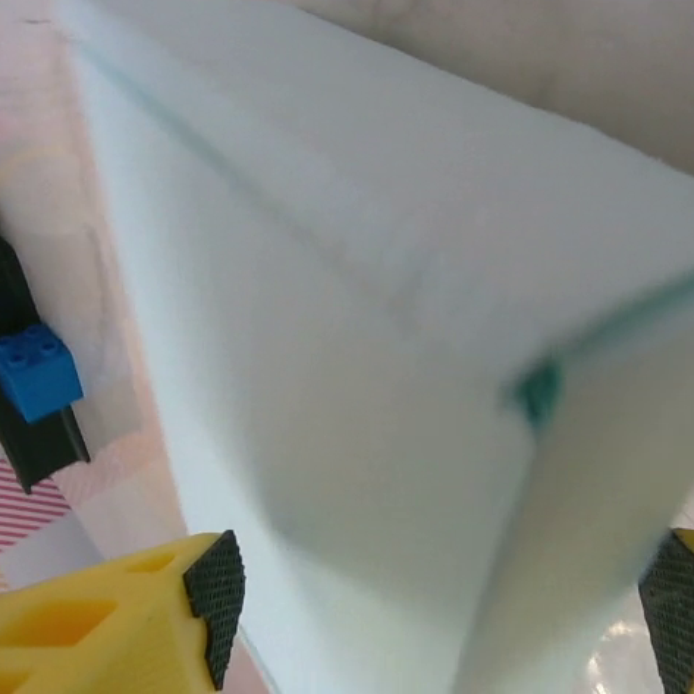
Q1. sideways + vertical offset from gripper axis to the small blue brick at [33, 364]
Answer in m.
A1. Go 0.223 m left and 0.077 m down.

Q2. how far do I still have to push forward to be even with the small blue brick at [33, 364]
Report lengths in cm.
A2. About 20.9 cm, forward only.

